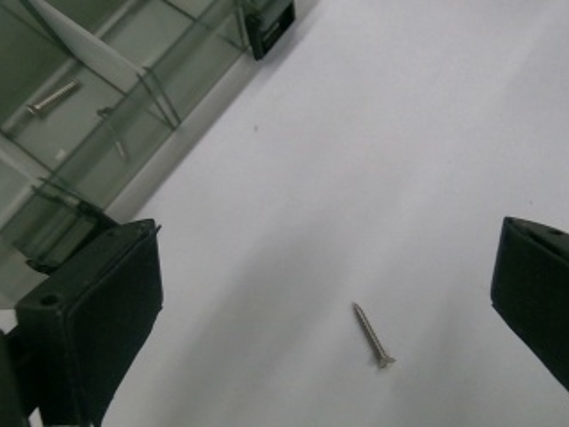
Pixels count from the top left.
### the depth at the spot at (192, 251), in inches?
6.1 in or so.

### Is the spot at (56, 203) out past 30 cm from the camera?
no

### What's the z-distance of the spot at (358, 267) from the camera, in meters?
Roughly 0.151 m from the viewpoint.

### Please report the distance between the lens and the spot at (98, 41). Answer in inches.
Estimated at 5.1 in.

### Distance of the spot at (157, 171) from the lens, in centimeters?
16.2 cm.

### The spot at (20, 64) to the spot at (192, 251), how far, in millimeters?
It's about 103 mm.

